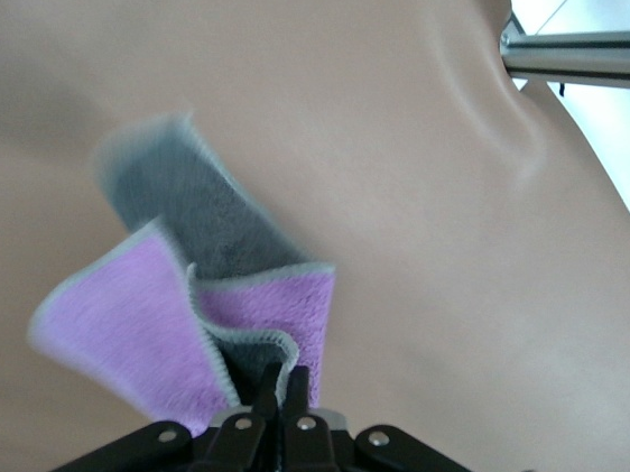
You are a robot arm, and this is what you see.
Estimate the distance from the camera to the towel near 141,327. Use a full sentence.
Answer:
The estimated depth of the towel near 141,327 from the camera is 19.2 cm.
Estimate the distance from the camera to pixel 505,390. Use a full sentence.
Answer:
The estimated depth of pixel 505,390 from the camera is 81.2 cm.
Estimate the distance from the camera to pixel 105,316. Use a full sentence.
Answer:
The estimated depth of pixel 105,316 from the camera is 19.4 cm.
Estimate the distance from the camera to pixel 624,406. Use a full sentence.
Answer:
The estimated depth of pixel 624,406 from the camera is 97.6 cm.
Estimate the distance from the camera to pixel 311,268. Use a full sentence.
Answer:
The estimated depth of pixel 311,268 from the camera is 19.8 cm.
